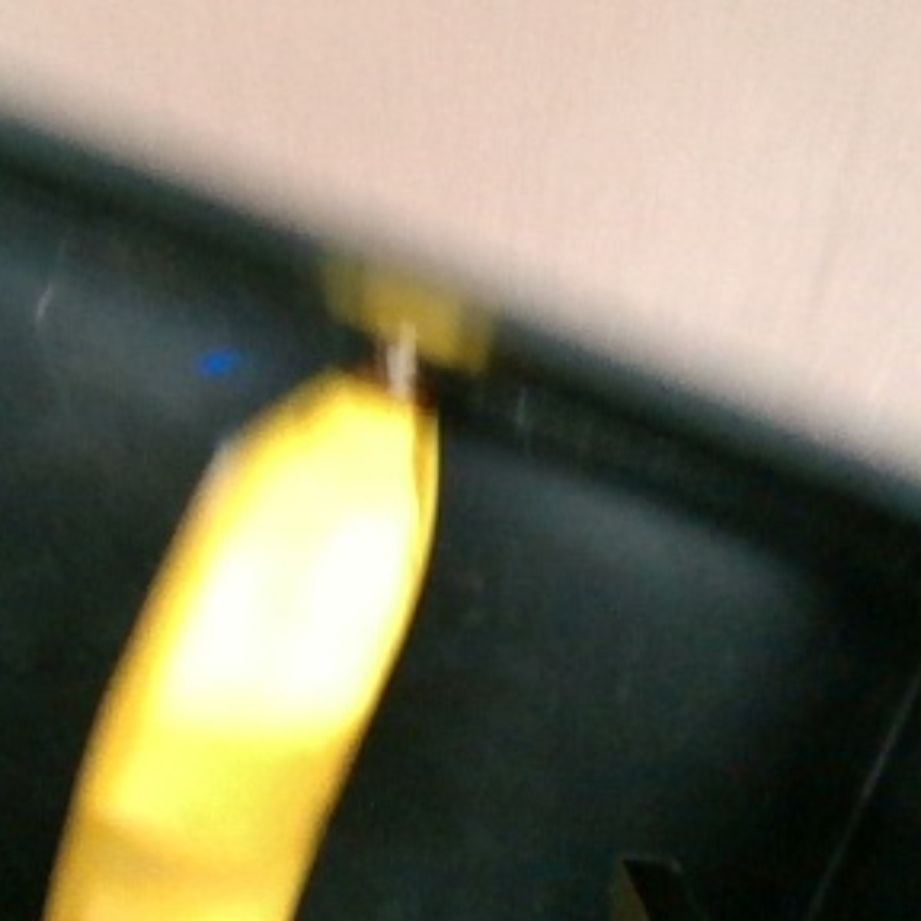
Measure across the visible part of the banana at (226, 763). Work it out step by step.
True span ≈ 3.9 cm
Edge pixels: (91, 739), (343, 784)
Span in the image = √((343 - 91)² + (784 - 739)²) = 256 px
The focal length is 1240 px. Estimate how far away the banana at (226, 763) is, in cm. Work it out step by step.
Distance = focal length × true span / span in the image = 1240 × 3.9 / 256 = 18.9 cm
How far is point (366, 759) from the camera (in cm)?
22.1
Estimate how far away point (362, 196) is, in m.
0.210
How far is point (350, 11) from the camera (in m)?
0.207
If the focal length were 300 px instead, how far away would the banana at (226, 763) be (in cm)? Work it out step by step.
Distance = focal length × true span / span in the image = 300 × 3.9 / 256 = 4.6 cm
